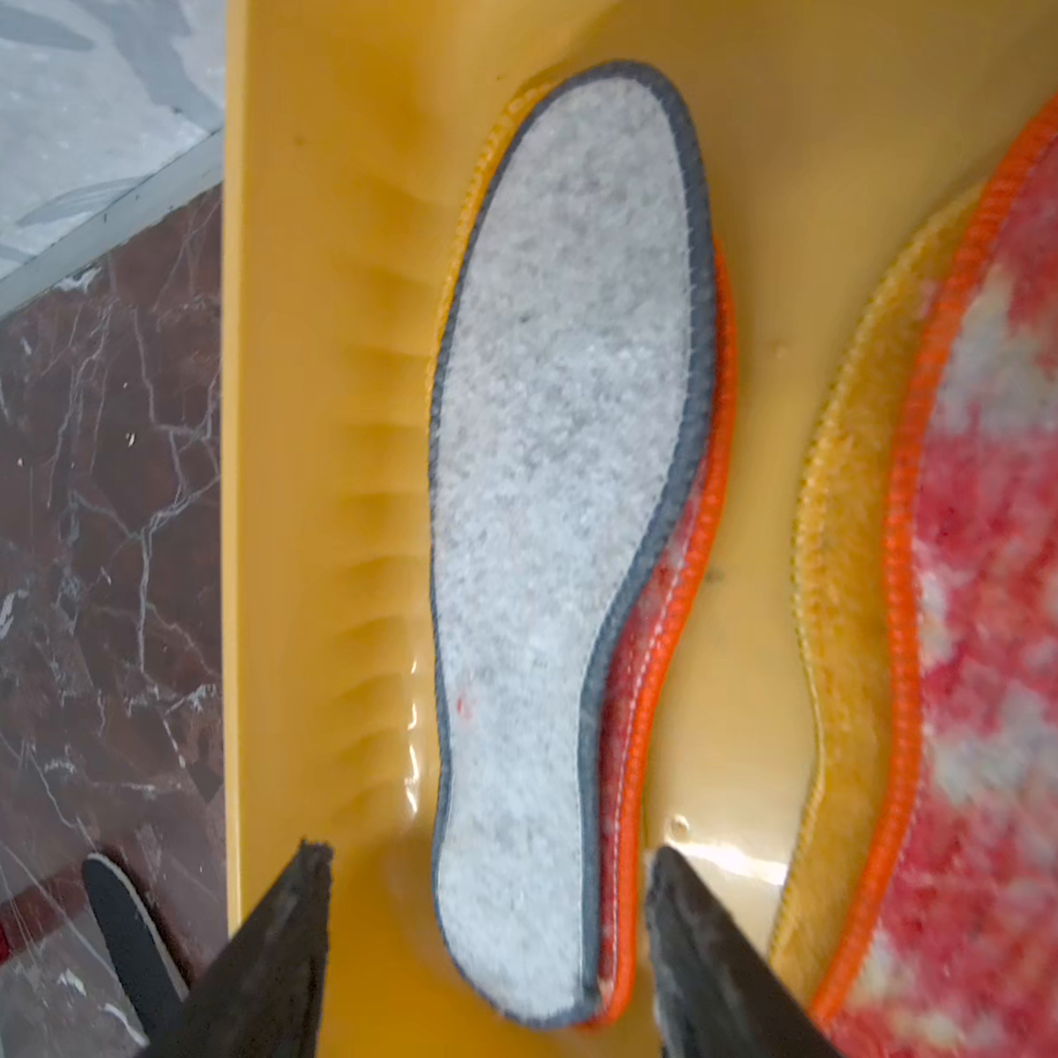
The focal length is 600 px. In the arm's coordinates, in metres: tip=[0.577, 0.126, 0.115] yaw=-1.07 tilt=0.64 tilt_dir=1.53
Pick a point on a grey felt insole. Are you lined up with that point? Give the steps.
Grey felt insole: at (574, 368)
Spot straight below the gripper: (642, 695)
Gap right in the picture ≈ -0.018 m
Gap up in the picture ≈ 0.080 m
Picture right, in the arm's axes = (cos(yaw), sin(yaw)) = (cos(-1.07), sin(-1.07)) = (0.480, -0.877)
Picture up, in the arm's axes = (-sin(yaw), cos(yaw)) = (0.877, 0.480)
Move = gap right × picture right + gap up × picture up = -0.018 × (0.480, -0.877) + 0.080 × (0.877, 0.480) = (0.062, 0.054) m
Goal = tip + move = (0.577, 0.126) + (0.062, 0.054) = (0.639, 0.180) m
Length of the move = √(0.062² + 0.054²) = 0.082 m
Lined up (within 0.02 m)? 0.082 ≥ 0.02, so no
